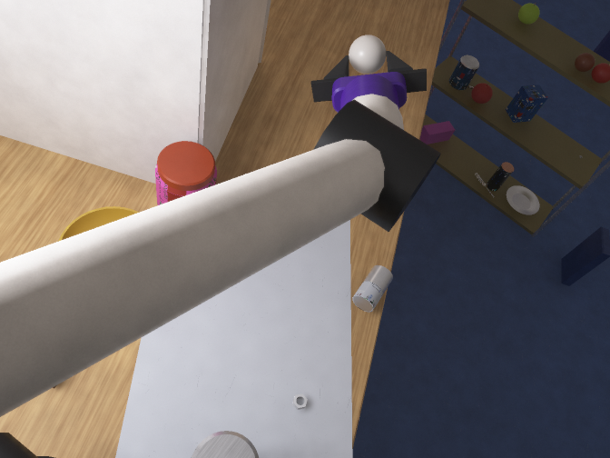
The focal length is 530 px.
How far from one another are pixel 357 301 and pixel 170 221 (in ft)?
1.623

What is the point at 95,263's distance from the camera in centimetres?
24.1

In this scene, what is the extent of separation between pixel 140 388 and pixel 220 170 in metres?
0.348

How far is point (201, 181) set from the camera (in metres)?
0.657

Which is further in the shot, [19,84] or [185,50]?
[19,84]

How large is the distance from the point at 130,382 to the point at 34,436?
11.1cm

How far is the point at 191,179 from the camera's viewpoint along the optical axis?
65.4cm

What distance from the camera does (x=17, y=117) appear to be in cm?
74.2

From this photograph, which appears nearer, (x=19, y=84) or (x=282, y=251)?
(x=282, y=251)

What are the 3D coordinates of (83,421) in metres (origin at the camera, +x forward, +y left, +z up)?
(0.607, 0.252, -0.218)

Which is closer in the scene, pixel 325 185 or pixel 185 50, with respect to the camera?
pixel 325 185

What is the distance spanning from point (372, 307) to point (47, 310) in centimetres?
55.1

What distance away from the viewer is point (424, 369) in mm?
1732

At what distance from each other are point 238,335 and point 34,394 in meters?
0.474

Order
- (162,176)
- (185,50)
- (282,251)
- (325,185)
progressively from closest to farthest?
1. (282,251)
2. (325,185)
3. (185,50)
4. (162,176)

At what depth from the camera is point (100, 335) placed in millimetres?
236

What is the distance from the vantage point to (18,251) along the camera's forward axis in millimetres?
698

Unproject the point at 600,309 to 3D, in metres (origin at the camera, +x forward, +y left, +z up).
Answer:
(1.999, -1.113, -0.302)

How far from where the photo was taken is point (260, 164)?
0.852 meters

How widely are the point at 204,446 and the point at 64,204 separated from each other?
0.419 meters

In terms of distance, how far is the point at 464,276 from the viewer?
6.421ft

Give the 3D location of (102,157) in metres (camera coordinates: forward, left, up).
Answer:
(0.772, 0.293, 0.103)

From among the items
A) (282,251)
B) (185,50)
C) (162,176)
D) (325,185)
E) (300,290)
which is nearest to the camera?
(282,251)
